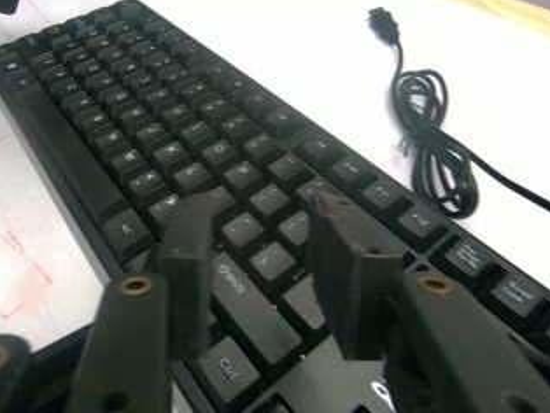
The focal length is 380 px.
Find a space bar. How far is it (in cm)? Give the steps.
Location: (102, 200)
Endpoints: (56, 163), (83, 146)
Size in pixels = √((83 − 56)² + (163 − 146)²) = 32 px
True size ≈ 1.6 cm
Distance from the camera = focal length × true size / size in pixels = 380 × 1.6 / 32 = 19.0 cm
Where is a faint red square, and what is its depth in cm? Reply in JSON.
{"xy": [7, 277], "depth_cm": 17.0}
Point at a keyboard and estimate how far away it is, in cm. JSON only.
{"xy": [151, 126], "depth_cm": 20.0}
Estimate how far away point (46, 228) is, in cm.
18.7
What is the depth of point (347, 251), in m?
0.074
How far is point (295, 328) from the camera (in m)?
0.136
